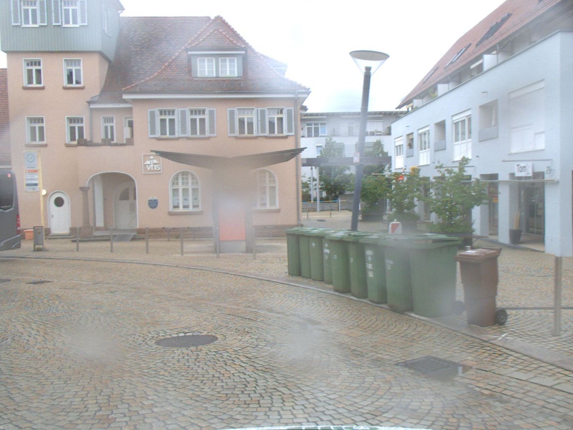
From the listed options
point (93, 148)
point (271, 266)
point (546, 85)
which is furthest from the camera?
point (93, 148)

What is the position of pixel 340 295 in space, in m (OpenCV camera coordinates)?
(0.99, 1.40, 10.54)

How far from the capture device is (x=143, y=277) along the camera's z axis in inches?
610

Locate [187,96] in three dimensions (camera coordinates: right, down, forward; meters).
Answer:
(-4.98, -5.71, 29.34)

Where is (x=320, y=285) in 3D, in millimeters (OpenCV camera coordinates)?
(705, 1382, 11847)

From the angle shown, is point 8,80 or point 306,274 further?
point 8,80

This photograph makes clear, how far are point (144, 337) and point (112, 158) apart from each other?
2337 centimetres

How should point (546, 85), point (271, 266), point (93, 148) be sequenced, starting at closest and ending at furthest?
point (271, 266), point (546, 85), point (93, 148)

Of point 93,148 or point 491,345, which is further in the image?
point 93,148

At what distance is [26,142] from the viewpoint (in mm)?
32191

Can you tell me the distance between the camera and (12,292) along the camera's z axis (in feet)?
43.9

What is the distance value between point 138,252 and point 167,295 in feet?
34.0

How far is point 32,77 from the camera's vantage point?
32.0 meters

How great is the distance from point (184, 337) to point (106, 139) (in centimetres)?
2727

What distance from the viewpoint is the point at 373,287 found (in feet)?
30.8

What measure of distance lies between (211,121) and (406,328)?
23.4 meters

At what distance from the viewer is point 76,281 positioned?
1515 centimetres

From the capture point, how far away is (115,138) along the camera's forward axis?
107ft

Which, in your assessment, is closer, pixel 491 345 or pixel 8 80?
pixel 491 345

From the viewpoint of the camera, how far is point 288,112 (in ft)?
98.5

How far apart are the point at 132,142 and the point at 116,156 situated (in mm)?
1064

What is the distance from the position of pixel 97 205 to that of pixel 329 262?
927 inches

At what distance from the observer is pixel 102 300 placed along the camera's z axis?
11.9 m
